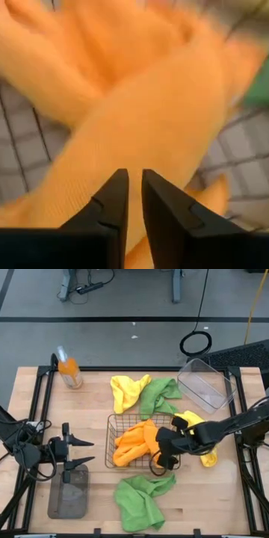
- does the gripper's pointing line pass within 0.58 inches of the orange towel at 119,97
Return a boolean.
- false
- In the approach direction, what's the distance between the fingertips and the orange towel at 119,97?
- 1.8 inches
